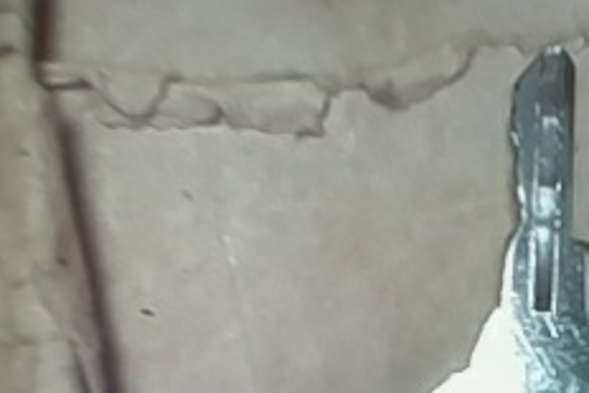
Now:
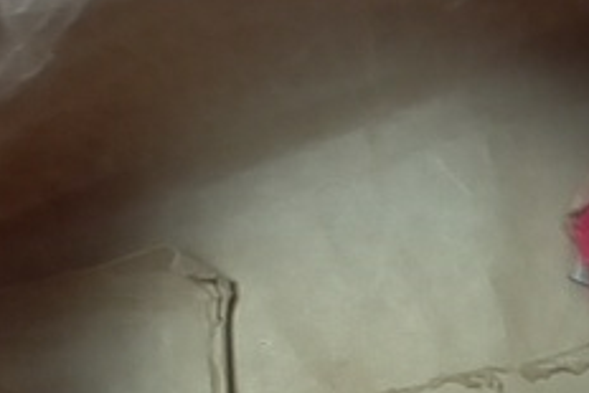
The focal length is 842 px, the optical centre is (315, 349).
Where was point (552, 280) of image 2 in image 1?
out of view
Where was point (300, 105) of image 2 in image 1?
out of view
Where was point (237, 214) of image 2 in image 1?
out of view
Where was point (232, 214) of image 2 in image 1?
out of view
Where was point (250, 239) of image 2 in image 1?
out of view
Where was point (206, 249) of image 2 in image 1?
out of view
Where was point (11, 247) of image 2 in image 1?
out of view
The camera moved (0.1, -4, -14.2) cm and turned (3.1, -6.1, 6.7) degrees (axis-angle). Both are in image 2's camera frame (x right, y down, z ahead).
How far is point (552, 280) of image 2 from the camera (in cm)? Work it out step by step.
In image 1: out of view, so can't triangulate
Estimated depth ≈ 22.1 cm
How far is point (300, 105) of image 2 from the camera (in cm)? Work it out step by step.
In image 1: out of view, so can't triangulate
Estimated depth ≈ 22.3 cm
